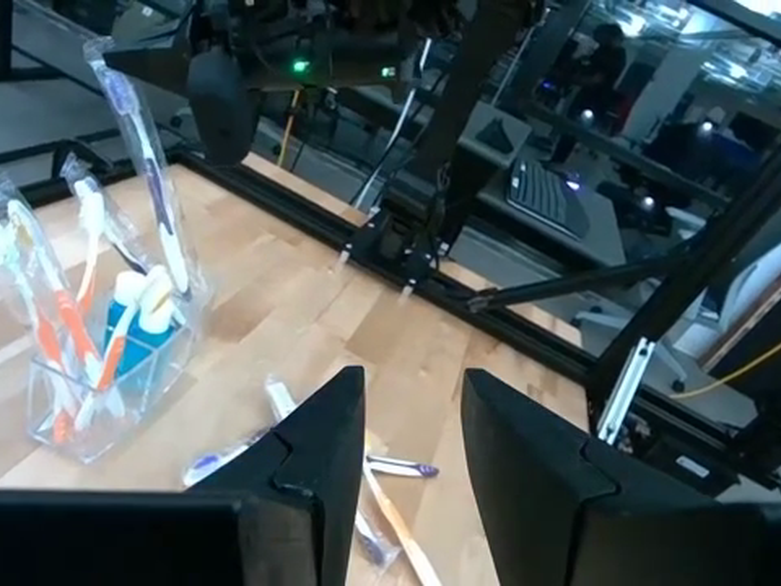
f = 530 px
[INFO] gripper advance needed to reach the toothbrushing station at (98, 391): 22cm
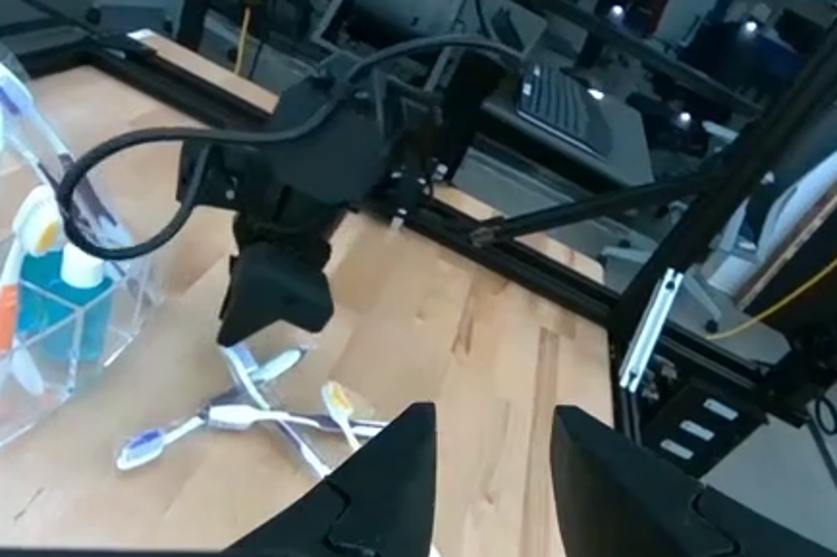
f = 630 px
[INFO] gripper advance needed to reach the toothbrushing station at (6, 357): 20cm
